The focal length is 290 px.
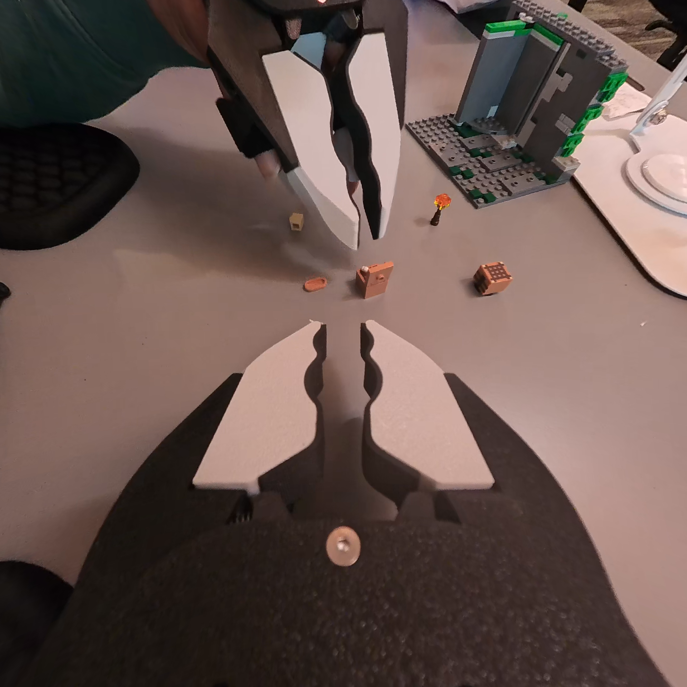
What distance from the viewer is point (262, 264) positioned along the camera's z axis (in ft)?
0.681

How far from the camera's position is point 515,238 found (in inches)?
8.91

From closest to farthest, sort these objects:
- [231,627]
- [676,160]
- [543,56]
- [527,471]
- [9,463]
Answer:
[231,627]
[527,471]
[9,463]
[543,56]
[676,160]

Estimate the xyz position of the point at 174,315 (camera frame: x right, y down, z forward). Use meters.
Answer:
(-0.109, -0.018, 0.187)

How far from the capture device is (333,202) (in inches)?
5.93

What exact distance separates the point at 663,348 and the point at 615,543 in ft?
0.427

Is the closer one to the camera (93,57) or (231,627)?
(231,627)

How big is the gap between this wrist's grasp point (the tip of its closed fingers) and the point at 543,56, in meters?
0.283

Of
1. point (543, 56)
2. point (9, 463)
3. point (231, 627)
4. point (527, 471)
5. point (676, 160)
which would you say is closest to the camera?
point (231, 627)

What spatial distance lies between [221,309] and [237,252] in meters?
0.049

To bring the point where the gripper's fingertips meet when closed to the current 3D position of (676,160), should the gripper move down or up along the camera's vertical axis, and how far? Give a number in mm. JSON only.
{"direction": "up", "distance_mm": 154}

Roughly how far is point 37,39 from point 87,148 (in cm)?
7.2

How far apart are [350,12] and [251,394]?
0.560 feet

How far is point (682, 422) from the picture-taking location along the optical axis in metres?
0.166

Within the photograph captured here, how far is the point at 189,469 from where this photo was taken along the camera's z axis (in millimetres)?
65

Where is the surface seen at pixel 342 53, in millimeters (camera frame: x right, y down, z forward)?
(0, -146, 145)

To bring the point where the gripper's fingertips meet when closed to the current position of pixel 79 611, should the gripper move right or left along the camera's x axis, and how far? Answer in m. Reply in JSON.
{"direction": "left", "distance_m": 0.041}

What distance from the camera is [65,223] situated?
204 millimetres

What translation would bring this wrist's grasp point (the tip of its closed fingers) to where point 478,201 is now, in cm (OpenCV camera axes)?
(11.1, -10.8, 9.3)

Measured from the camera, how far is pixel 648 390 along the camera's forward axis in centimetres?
17.4

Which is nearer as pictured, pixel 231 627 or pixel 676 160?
pixel 231 627

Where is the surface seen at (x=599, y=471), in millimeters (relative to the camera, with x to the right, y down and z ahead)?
(137, 68, 154)

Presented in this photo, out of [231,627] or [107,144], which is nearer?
[231,627]

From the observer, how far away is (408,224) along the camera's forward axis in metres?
0.230

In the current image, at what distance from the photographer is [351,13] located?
12.8 cm

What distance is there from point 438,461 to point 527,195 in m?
0.276

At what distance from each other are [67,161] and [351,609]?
32.9 centimetres
